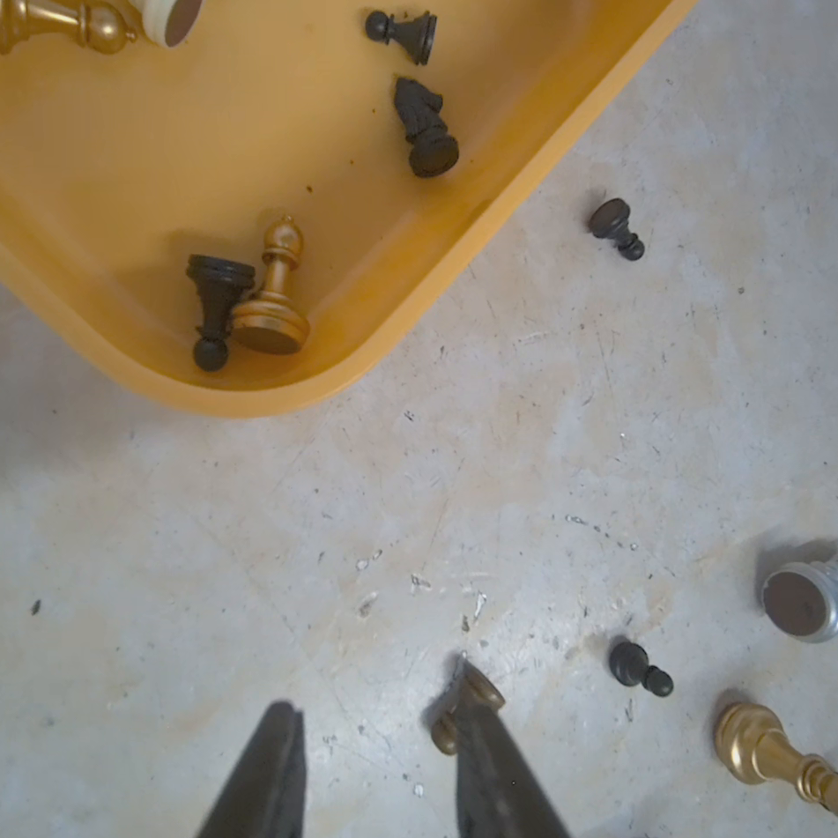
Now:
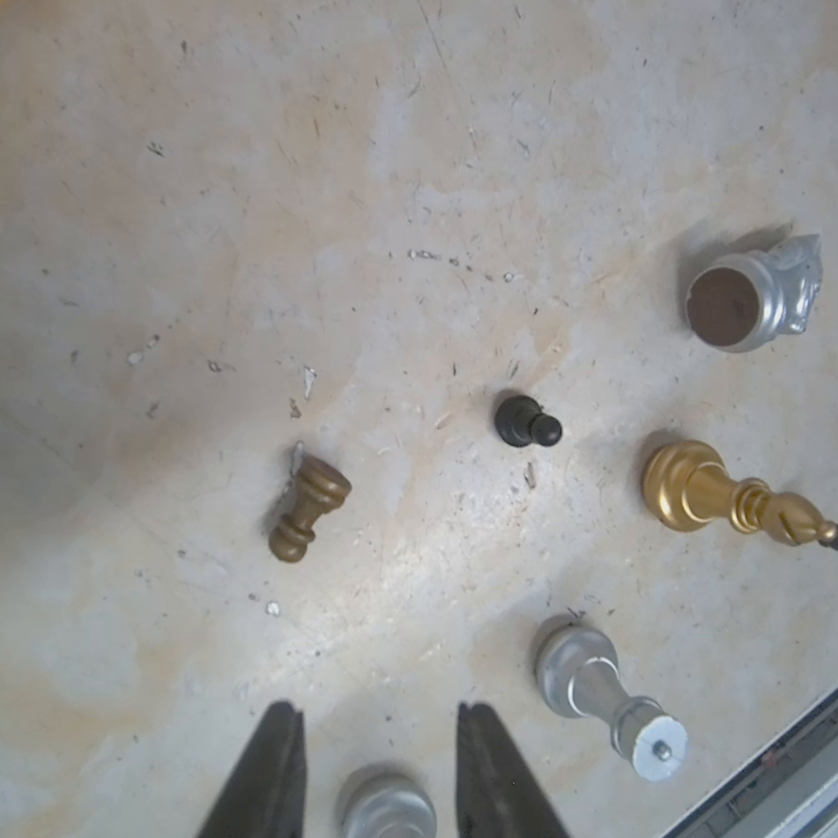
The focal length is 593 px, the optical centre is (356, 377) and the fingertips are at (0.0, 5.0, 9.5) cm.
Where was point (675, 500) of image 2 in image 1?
[745, 756]
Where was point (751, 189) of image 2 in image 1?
[814, 507]
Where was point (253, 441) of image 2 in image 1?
[431, 644]
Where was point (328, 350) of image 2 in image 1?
[497, 581]
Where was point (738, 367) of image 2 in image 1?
[795, 647]
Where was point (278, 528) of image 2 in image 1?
[441, 722]
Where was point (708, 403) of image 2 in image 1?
[770, 672]
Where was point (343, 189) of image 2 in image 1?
[528, 463]
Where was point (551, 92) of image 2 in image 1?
[680, 415]
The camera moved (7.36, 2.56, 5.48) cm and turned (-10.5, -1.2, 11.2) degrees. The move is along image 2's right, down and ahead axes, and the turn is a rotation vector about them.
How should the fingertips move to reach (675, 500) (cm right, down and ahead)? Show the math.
Same point in image 1: (745, 756)
Lens distortion: small
Without the rotation = (745, 756) rotated by (10.5, 1.2, -11.2) degrees = (782, 547)
Parallax in x = 782 − 675 = 107 px
Pixels from centre = 782 − 356 = 426 px
Depth = (focal length × move right − pixels from centre × move ahead) ÷ parallax = (593 × 7.36 − 426 × 5.48) ÷ 107 = (4364.48 − 2334.48) ÷ 107 = 2030 ÷ 107 = 19.0 cm
Right of the camera ≈ 10.2 cm
Down from the camera ≈ 3.7 cm
From the fingertips = (right, down, depth) − fingertips = (10.2, 3.7, 19.0) − (0.0, 5.0, 9.5) = (10.2, -1.3, 9.5) cm
Between the fingers? no
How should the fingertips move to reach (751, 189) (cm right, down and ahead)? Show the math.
Same point in image 1: (814, 507)
Lens distortion: small, but non-square pixels can throw off triangulation
Estimated depth ≈ 20.2 cm
Right of the camera ≈ 13.4 cm
Down from the camera ≈ -6.0 cm
From the fingertips = (right, down, depth) − fingertips = (13.4, -6.0, 20.2) − (0.0, 5.0, 9.5) = (13.4, -11.0, 10.7) cm
Between the fingers? no
